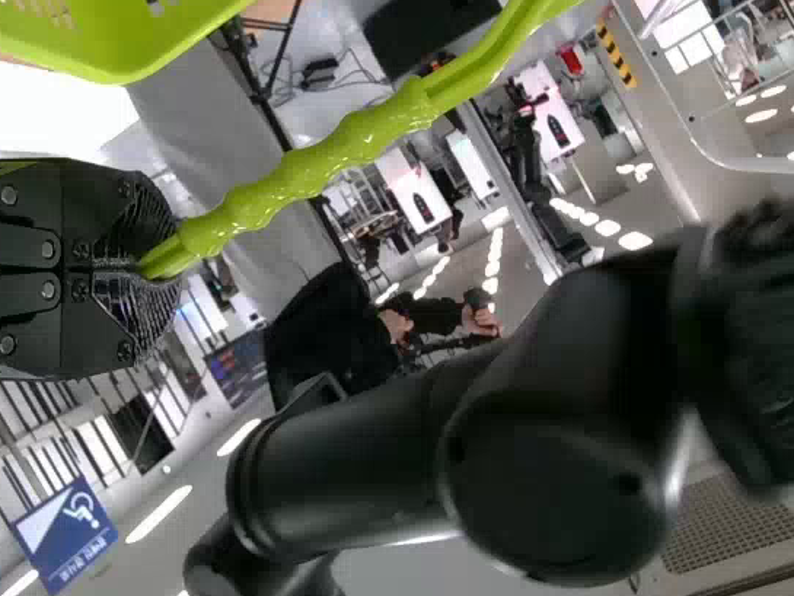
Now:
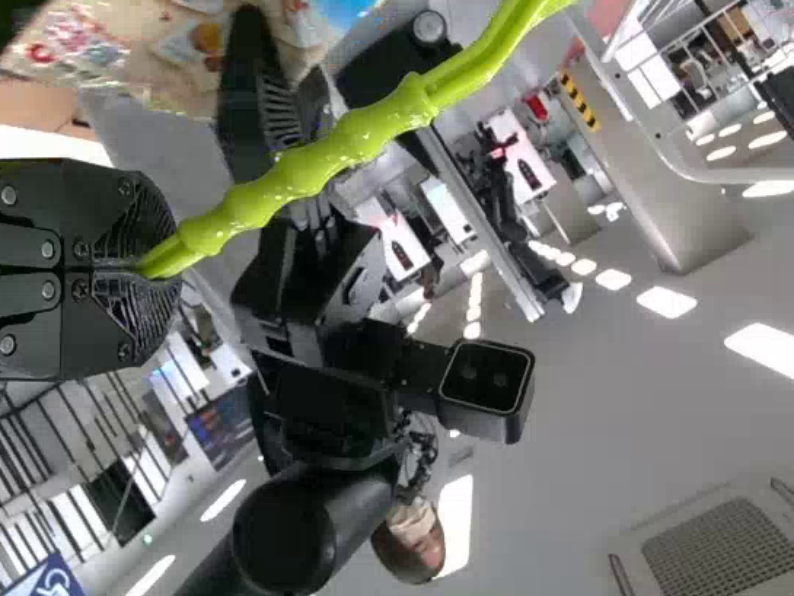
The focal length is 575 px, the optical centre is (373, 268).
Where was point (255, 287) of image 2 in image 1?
moved
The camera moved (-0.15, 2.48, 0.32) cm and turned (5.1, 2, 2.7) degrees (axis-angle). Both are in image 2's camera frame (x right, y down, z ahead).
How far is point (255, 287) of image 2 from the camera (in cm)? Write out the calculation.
In image 1: it moved, so can't triangulate
Estimated depth ≈ 27.6 cm
